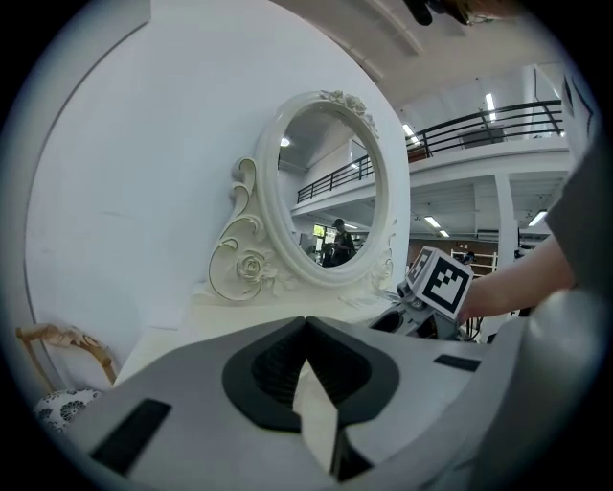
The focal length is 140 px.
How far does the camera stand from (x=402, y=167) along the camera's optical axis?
73.2cm

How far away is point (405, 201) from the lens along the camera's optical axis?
0.731 metres

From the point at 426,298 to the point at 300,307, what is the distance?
0.295 m

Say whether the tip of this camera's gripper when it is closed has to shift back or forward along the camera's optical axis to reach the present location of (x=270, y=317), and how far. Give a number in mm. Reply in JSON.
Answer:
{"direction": "forward", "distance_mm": 164}

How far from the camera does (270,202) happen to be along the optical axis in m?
0.299

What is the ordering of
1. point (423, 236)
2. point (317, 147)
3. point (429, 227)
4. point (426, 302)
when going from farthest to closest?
1. point (423, 236)
2. point (429, 227)
3. point (317, 147)
4. point (426, 302)

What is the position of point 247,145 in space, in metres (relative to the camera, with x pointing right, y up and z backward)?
(-0.143, 0.239, -0.301)

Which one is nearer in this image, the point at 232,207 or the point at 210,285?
the point at 210,285

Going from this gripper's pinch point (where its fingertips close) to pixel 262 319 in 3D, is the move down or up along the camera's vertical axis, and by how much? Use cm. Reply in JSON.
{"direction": "down", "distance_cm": 10.0}

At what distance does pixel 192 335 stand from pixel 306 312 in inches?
9.91

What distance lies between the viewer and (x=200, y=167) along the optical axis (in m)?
0.261

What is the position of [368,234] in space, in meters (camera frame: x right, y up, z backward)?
(0.244, 0.032, -0.536)

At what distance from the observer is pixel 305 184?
1.303 ft

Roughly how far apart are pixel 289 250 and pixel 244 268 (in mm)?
107

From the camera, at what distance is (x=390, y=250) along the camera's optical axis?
55.2 centimetres

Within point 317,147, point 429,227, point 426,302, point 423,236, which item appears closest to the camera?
point 426,302

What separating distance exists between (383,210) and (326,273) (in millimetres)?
368

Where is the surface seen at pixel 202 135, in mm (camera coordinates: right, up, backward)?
(-244, 253, -251)

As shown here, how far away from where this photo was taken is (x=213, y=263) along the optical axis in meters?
0.255

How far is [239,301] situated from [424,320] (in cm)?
32.6

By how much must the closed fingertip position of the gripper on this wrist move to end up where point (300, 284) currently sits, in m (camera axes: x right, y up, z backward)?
(-0.022, -0.054, -0.251)

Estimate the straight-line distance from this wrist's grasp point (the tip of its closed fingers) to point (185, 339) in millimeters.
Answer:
203

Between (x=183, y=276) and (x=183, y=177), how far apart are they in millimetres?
218

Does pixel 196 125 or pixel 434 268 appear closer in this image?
pixel 434 268

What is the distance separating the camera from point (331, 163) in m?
0.460

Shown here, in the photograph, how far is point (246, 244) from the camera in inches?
11.51

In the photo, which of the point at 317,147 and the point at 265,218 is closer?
the point at 265,218
